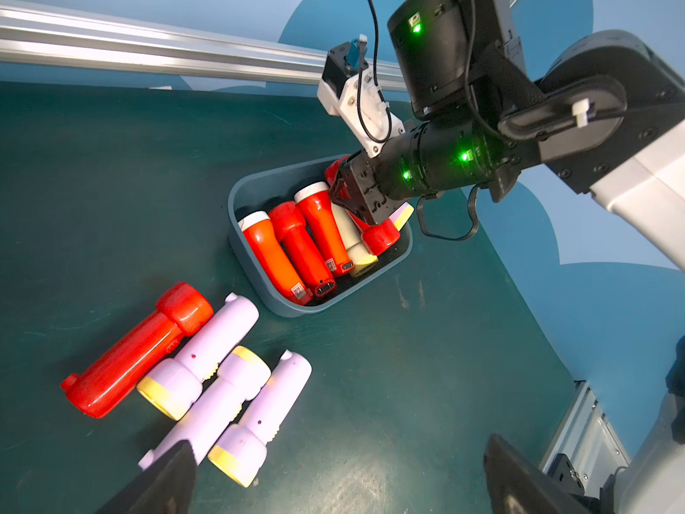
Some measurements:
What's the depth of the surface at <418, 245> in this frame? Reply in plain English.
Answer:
From the lens, the surface at <418, 245> is about 514 millimetres away.
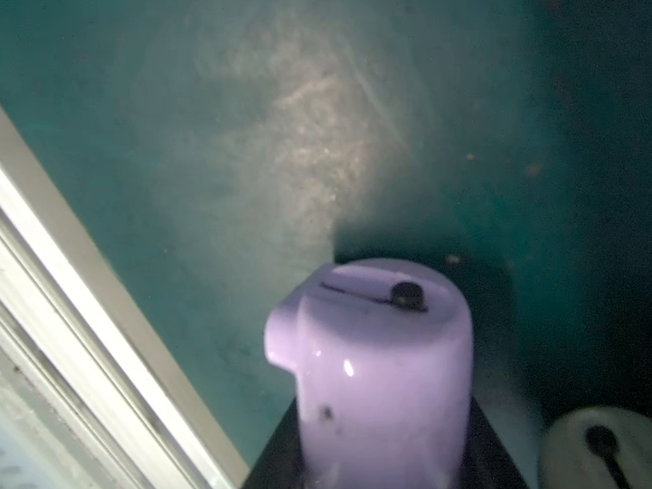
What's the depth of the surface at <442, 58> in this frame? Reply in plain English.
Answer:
From the lens, the surface at <442, 58> is about 63 millimetres away.
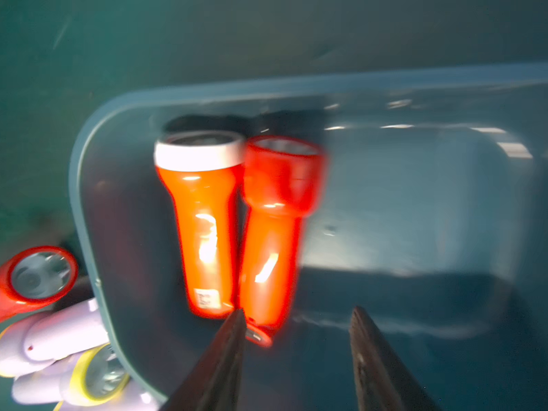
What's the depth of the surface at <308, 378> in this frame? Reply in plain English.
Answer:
From the lens, the surface at <308, 378> is about 143 millimetres away.
